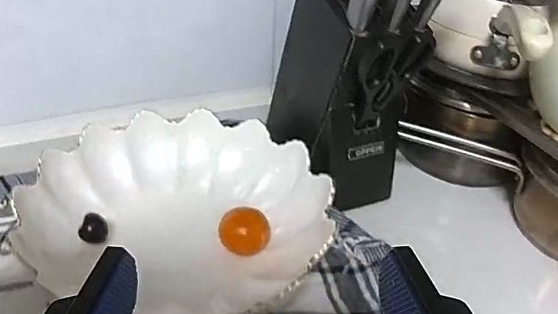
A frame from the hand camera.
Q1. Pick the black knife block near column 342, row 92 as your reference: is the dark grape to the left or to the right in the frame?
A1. left

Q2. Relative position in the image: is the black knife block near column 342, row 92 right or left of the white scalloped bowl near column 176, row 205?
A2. right

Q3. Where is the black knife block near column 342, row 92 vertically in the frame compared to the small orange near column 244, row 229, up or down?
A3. up

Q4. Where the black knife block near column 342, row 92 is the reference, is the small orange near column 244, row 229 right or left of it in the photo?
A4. left

